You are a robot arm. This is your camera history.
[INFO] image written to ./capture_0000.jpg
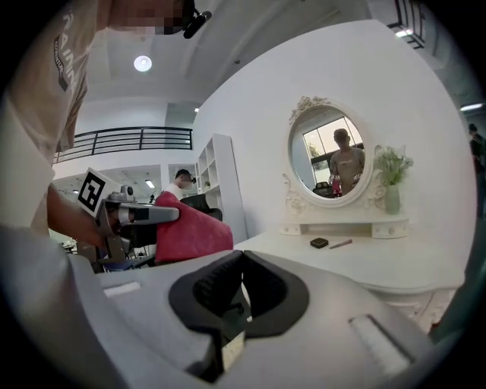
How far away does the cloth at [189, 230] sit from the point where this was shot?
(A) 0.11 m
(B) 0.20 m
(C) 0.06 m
(B)
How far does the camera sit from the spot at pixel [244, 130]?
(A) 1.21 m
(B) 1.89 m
(A)
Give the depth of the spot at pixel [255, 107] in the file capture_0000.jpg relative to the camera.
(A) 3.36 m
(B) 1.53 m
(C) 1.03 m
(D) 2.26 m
(C)
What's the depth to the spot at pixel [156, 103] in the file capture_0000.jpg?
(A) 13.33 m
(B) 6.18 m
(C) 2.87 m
(C)
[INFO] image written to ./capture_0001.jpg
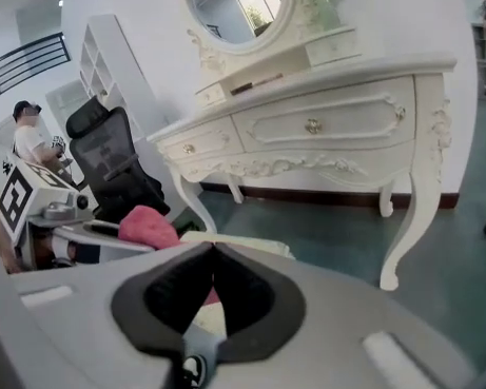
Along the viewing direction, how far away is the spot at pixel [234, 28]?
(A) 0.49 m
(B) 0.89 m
(A)
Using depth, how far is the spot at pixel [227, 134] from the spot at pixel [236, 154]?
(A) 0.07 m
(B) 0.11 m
(A)
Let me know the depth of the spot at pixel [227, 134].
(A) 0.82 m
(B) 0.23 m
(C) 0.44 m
(C)
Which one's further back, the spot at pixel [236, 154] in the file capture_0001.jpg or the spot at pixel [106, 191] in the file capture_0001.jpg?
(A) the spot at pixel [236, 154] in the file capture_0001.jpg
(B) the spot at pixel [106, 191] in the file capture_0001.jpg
(B)
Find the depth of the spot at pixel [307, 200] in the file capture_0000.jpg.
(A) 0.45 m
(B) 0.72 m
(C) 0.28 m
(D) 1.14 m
(B)
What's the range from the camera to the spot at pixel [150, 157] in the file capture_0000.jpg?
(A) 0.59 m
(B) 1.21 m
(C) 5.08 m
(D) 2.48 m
(D)
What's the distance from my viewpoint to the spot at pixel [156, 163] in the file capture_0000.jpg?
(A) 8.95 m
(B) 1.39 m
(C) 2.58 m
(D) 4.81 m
(C)
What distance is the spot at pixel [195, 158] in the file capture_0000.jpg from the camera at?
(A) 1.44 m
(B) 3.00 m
(B)
